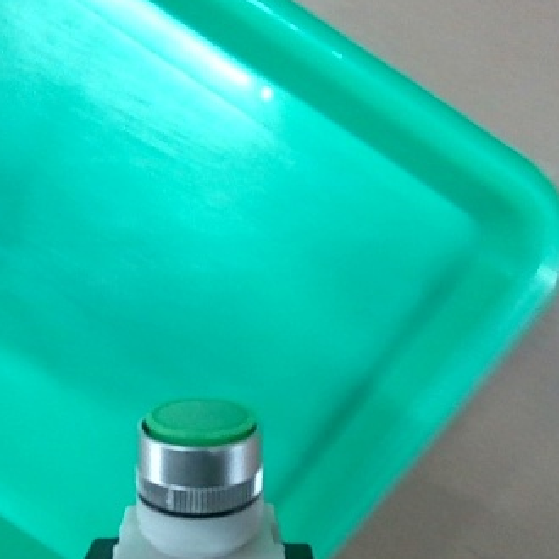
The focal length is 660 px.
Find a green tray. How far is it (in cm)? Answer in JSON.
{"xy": [190, 197], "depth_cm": 23.3}
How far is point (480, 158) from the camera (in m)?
0.191
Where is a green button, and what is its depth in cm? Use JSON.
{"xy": [193, 424], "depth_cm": 13.9}
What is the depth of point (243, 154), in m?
0.225
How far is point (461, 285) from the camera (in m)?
0.221
